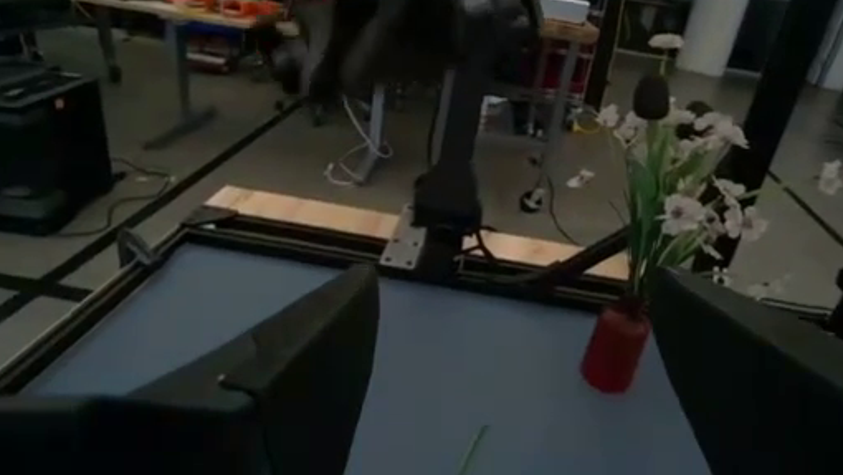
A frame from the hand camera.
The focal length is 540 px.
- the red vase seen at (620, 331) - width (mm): 56
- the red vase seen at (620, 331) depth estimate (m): 0.59
